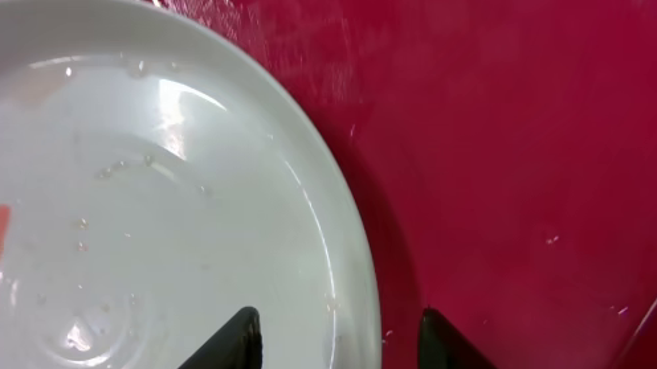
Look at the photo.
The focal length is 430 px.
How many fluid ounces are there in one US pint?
16 fluid ounces

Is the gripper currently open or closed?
The gripper is open, as there is a gap between its two dark fingertips.

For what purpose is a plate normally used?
A plate is normally used for holding and serving food.

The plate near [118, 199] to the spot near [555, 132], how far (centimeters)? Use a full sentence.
Measured in 3D, the distance from the plate near [118, 199] to the spot near [555, 132] is 12.9 cm.

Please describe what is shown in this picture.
The picture shows part of a shiny white plate with droplets on it, resting on a glossy red surface, with two dark gripper fingertips at the bottom edge on either side of the plate's rim.

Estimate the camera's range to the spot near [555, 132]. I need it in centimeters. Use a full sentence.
The spot near [555, 132] appears at a camera distance of 12.0 cm.

